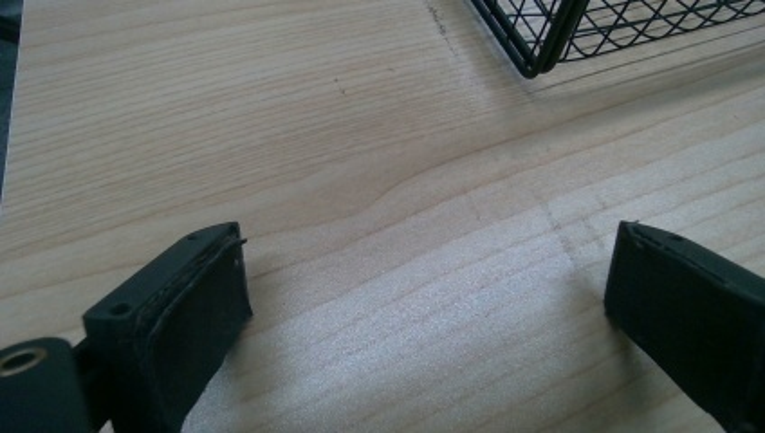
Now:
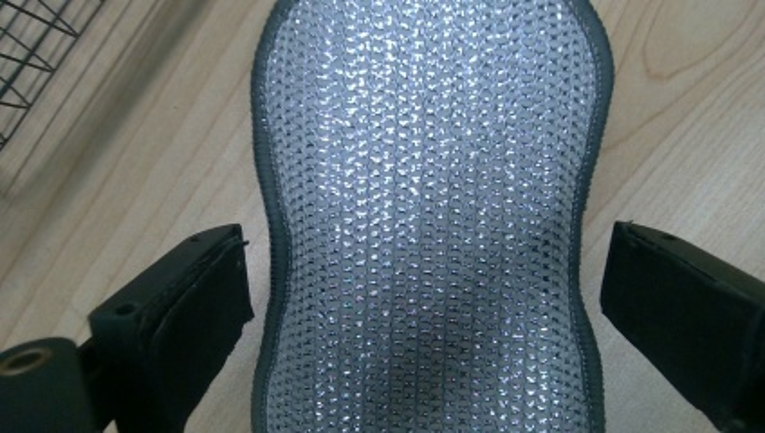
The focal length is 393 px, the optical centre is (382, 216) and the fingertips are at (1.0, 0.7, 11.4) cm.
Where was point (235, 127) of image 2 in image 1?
out of view
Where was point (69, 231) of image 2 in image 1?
[577, 148]
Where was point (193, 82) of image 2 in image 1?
[761, 108]
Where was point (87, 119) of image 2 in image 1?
[639, 84]
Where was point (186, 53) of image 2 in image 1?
[759, 88]
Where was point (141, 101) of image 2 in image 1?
[699, 97]
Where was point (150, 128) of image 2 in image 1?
[701, 118]
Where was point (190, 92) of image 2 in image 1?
[755, 113]
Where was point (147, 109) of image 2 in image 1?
[703, 104]
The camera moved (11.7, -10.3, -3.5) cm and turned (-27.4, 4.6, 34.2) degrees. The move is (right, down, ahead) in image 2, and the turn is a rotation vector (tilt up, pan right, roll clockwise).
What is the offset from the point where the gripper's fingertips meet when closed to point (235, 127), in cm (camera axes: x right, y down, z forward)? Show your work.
Same point in image 1: out of view, so can't triangulate
Estimated depth ≈ 12.3 cm
Right of the camera = (x - centre x) * depth / focal length = (235 - 382) * 12.3 / 393 = -4.6 cm
Down from the camera = (y - centre y) * depth / focal length = (127 - 216) * 12.3 / 393 = -2.8 cm
Offset = (right, down, depth) - fingertips = (-4.6, -2.8, 12.3) - (1.0, 0.7, 11.4) = (-5.6, -3.5, 0.9) cm
Between the fingers? no
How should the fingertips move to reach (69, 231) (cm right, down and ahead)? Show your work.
Same point in image 1: (577, 148)
Lens distortion: small
Corrected for the turn = (577, 148) rotated by (27.4, -4.6, -34.2) degrees = (439, -194)
Parallax in y = -194 - 231 = -425 px
Pixels from centre = -194 - 216 = -410 px
Depth = (focal length * move down - pixels from centre * move ahead) / parallax = (393 * (-10.3) - (-410) * (-3.5)) / (-425) = (-4047.9 - 1435) / (-425) = -5482.9 / (-425) = 12.9 cm
Right of the camera = (x - centre x) * depth / focal length = (69 - 382) * 12.9 / 393 = -10.3 cm
Down from the camera = (y - centre y) * depth / focal length = (231 - 216) * 12.9 / 393 = 0.5 cm
Offset = (right, down, depth) - fingertips = (-10.3, 0.5, 12.9) - (1.0, 0.7, 11.4) = (-11.3, -0.2, 1.5) cm
Between the fingers? no
